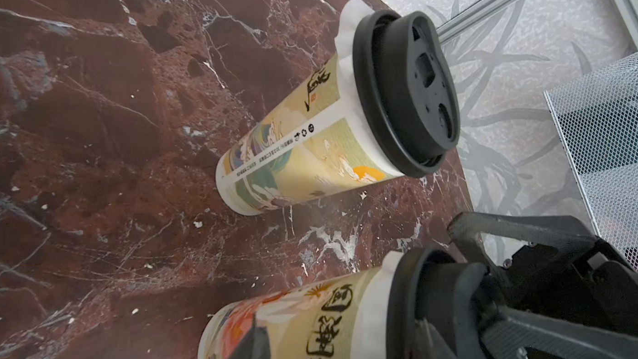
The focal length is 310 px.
How far must the fingertips go to be at the black lid at 407,95? Give it in mm.
Answer: 98 millimetres.
